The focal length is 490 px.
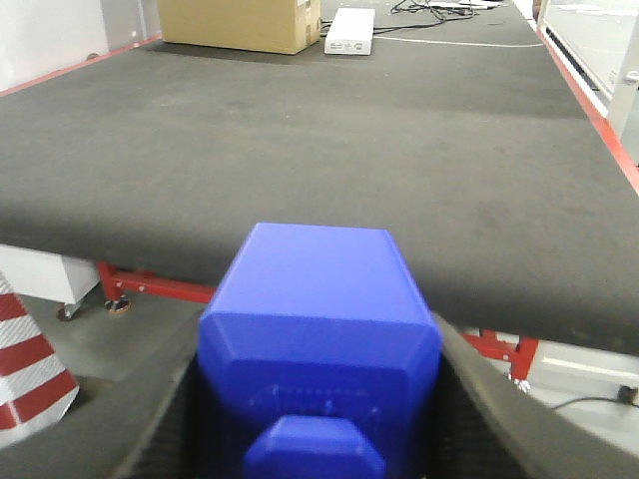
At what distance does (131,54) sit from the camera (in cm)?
147.1

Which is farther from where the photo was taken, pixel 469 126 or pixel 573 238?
pixel 469 126

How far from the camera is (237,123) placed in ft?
3.238

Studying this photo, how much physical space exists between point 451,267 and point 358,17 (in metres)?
1.445

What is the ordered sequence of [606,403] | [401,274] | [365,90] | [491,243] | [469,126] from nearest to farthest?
[401,274] → [491,243] → [469,126] → [365,90] → [606,403]

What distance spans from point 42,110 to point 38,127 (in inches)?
4.06

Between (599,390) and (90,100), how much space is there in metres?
1.480

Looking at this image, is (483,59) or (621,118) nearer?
(621,118)

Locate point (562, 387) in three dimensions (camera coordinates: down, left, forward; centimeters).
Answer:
(45.0, -66.2, 136.7)

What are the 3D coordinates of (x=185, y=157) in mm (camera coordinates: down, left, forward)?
(-113, 231, 846)

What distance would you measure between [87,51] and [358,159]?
1.026m

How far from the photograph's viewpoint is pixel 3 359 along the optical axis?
104.5 centimetres

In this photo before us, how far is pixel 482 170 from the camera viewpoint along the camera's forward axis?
81.2 cm

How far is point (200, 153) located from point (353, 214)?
32.8 centimetres

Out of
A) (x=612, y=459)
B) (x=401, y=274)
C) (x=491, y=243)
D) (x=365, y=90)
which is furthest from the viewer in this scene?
(x=365, y=90)

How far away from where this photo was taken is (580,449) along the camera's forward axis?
66 mm

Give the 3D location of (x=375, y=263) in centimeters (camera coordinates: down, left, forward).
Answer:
(0.9, -1.3, 11.5)

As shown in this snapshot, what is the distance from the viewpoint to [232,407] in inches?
3.49

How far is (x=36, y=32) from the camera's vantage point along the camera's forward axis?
1.256 metres

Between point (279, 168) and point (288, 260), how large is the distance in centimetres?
70.6

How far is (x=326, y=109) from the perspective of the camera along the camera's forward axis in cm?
106.9

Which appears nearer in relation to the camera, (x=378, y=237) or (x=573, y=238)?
(x=378, y=237)

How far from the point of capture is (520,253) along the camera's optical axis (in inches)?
24.08
